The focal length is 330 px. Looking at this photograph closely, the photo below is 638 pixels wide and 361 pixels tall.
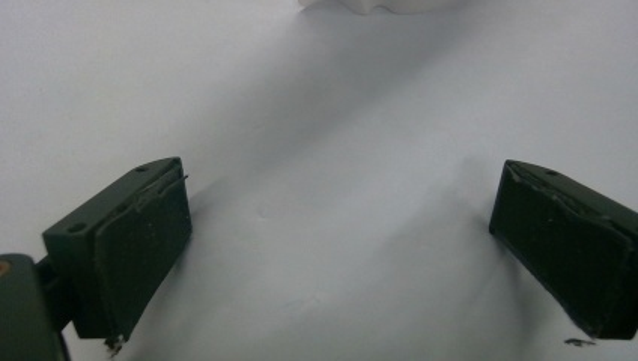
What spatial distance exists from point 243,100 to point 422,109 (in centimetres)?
6.4

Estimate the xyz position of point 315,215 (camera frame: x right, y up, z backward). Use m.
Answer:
(-0.001, -0.011, -0.099)

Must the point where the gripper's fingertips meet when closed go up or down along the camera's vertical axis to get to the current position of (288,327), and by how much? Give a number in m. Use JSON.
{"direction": "down", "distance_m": 0.037}

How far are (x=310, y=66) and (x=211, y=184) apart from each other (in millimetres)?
57

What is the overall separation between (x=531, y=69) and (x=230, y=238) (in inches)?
4.97

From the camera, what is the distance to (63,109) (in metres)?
0.112

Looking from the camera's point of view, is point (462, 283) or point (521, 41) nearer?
point (462, 283)

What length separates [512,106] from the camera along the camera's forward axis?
11.7 centimetres

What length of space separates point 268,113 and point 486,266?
8.4 cm

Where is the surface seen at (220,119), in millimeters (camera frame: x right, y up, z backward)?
(-34, 21, -112)

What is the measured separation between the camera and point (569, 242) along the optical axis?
0.209 feet

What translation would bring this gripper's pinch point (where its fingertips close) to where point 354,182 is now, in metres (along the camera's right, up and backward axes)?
(0.001, 0.001, 0.008)

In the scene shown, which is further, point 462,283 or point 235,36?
point 235,36

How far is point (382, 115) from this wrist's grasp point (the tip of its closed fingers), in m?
0.028

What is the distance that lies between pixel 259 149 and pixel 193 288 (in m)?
0.046

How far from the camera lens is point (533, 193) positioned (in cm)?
7.1

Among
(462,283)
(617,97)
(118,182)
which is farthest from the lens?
(617,97)

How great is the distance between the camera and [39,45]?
124mm

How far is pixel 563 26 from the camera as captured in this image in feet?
0.441

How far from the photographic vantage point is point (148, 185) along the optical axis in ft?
0.230

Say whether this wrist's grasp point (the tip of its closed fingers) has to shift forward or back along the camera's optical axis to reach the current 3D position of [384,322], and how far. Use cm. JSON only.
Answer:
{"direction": "back", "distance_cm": 2.4}

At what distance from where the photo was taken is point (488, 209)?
101 mm

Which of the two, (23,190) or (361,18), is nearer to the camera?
(23,190)

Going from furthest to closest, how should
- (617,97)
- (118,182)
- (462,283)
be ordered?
(617,97) > (462,283) > (118,182)

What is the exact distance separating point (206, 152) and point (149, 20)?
2.68 inches

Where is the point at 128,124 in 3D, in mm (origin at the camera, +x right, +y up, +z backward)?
(-65, 19, -111)

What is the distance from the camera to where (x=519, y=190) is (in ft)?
0.248
